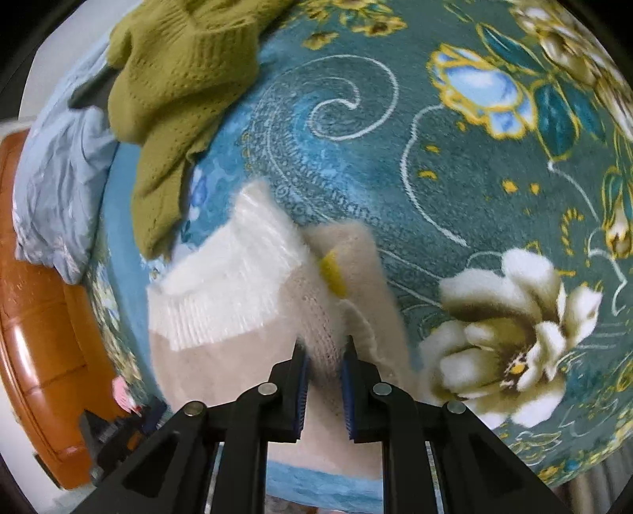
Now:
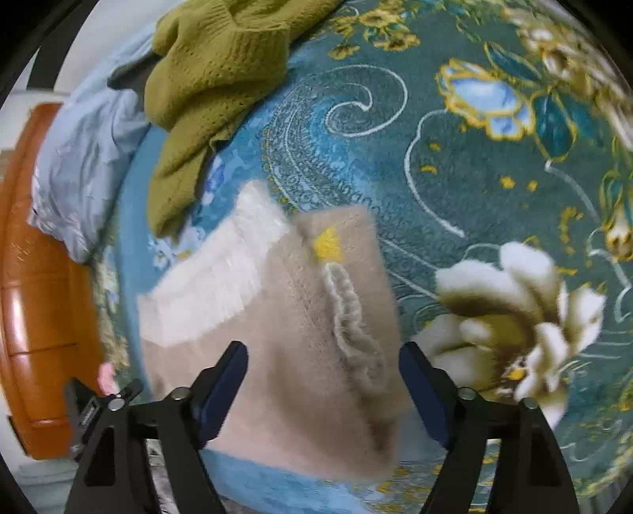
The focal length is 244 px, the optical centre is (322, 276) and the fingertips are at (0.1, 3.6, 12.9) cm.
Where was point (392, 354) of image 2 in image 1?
[402, 361]
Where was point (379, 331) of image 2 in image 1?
[388, 343]
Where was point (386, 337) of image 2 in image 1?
[394, 347]
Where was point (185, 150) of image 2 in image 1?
[162, 166]
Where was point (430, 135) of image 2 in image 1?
[426, 135]
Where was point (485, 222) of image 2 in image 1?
[487, 230]
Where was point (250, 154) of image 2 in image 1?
[232, 164]
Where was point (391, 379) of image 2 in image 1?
[404, 383]
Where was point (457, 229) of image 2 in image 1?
[459, 237]
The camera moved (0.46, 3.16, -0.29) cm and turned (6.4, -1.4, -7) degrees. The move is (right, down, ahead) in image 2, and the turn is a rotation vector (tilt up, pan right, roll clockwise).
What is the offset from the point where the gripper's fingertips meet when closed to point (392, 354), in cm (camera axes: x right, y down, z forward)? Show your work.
In image 1: (402, 361)
Lens distortion: small
With the camera's turn undone = (402, 361) rotated by (-6.4, 1.4, 7) degrees = (399, 404)
Disparity in y = 404 − 354 = 50 px
Pixels from centre = 404 − 276 = 128 px
Depth = (focal length × move down − pixels from centre × move ahead) ÷ disparity = (244 × 3.16 − 128 × (-0.29)) ÷ 50 = (771.04 − (-37.12)) ÷ 50 = 808.16 ÷ 50 = 16.2 cm
Right of the camera ≈ 5.0 cm
Down from the camera ≈ 5.6 cm
From the fingertips = (right, down, depth) − fingertips = (5.0, 5.6, 16.2) − (0.1, 3.6, 12.9) = (4.9, 2.0, 3.3) cm
Between the fingers? no
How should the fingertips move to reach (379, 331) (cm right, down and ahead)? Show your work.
In image 1: (388, 343)
Lens distortion: small
With the camera's turn undone = (388, 343) rotated by (-6.4, 1.4, 7) degrees = (386, 382)
Disparity in y = 382 − 331 = 51 px
Pixels from centre = 382 − 276 = 106 px
Depth = (focal length × move down − pixels from centre × move ahead) ÷ disparity = (244 × 3.16 − 106 × (-0.29)) ÷ 51 = (771.04 − (-30.74)) ÷ 51 = 801.78 ÷ 51 = 15.7 cm
Right of the camera ≈ 3.9 cm
Down from the camera ≈ 3.7 cm
From the fingertips = (right, down, depth) − fingertips = (3.9, 3.7, 15.7) − (0.1, 3.6, 12.9) = (3.8, 0.1, 2.8) cm
Between the fingers? no
